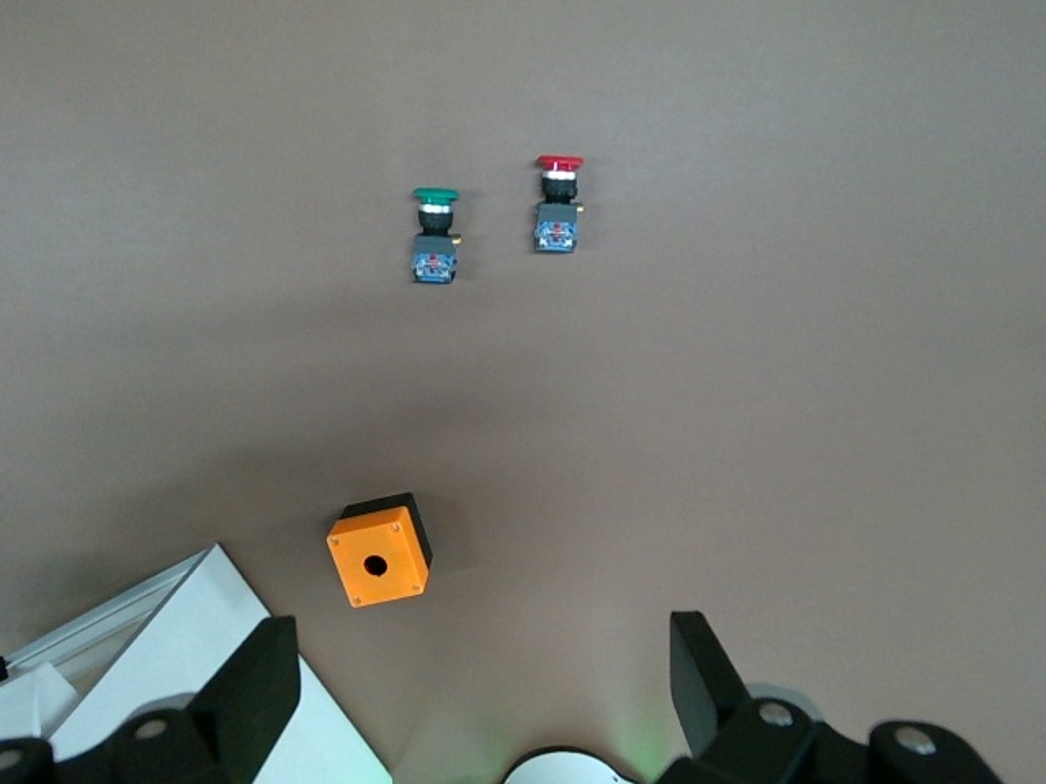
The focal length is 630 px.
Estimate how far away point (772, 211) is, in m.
0.550
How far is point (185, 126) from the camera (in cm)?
53.4
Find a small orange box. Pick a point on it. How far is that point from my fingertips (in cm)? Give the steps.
Where the fingertips would meet: pixel (485, 624), depth ≈ 16.4 cm
Small orange box: pixel (379, 543), depth ≈ 57.8 cm
Forward = object depth - fingertip depth = 57.8 - 16.4 = 41.4 cm
Right of the fingertips ≈ -12.3 cm
Down from the fingertips ≈ 7.6 cm
Straight-line distance = √(forward² + right² + down²) = √(41.4² + (-12.3)² + 7.6²) = 43.9 cm
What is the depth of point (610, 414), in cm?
60.6
